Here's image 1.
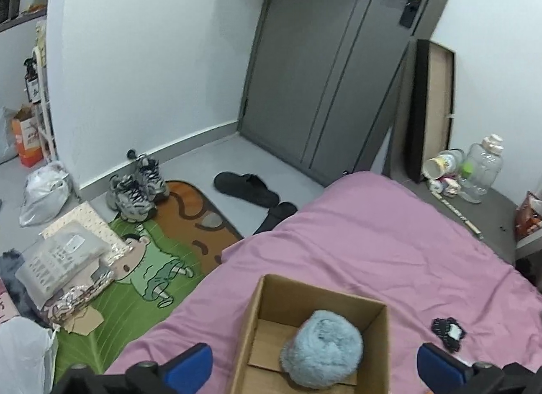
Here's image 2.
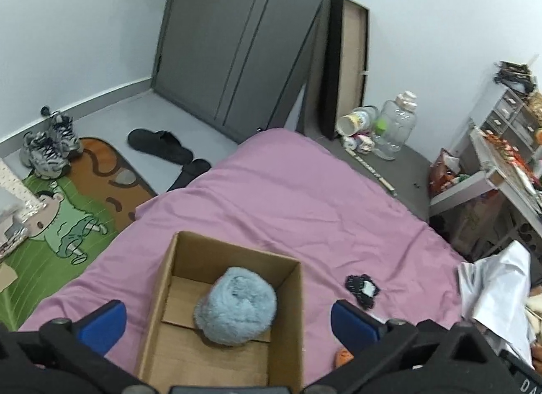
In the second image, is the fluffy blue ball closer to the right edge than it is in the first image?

No

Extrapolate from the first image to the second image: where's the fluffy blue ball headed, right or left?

Left

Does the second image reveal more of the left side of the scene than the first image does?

No

